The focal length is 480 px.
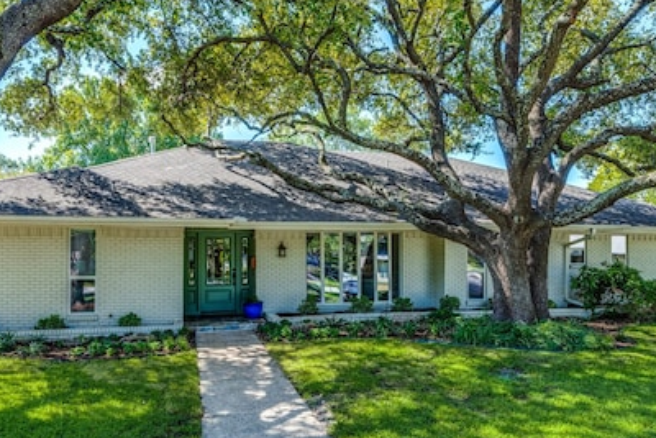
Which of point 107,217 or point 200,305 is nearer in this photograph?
point 107,217

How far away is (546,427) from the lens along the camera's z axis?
5.33 m

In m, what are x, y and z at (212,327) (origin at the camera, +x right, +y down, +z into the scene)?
(-2.69, 2.53, 10.88)

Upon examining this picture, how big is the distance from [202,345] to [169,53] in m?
6.80

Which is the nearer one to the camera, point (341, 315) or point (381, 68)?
point (381, 68)

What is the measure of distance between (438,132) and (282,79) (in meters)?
3.99

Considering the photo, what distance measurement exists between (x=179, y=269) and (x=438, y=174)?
248 inches

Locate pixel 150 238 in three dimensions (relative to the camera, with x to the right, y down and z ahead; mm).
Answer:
(-4245, 492, 11273)

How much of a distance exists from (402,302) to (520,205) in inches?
161

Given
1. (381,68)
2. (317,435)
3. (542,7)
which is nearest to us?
(317,435)

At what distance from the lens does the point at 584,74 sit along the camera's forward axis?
43.2 ft

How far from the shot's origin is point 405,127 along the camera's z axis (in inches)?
590

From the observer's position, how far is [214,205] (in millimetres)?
11712

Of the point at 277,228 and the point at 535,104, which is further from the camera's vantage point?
the point at 277,228

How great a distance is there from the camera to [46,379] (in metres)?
6.88

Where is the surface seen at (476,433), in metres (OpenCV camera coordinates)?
(1.59, 2.32, 5.10)

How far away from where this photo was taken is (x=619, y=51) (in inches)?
445

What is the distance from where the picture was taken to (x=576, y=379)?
23.7 feet

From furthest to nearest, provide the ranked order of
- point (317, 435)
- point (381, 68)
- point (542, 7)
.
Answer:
point (542, 7), point (381, 68), point (317, 435)

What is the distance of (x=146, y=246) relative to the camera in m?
11.3

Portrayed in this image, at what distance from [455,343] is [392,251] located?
459 cm

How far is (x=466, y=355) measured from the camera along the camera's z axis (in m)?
8.61

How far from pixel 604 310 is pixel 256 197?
1003cm
